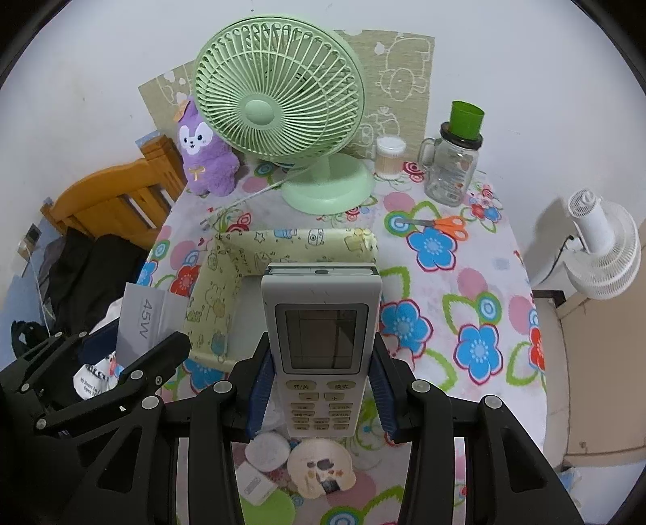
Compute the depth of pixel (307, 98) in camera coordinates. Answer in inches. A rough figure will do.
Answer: Approx. 8 in.
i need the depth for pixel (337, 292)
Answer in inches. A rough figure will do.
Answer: Approx. 3 in.
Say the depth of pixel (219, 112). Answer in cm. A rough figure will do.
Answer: Approx. 24 cm.
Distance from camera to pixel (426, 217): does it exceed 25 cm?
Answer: Yes.
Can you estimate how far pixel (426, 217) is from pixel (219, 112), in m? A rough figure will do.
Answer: Approx. 0.36 m.
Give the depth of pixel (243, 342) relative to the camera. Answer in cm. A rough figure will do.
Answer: Approx. 31 cm.
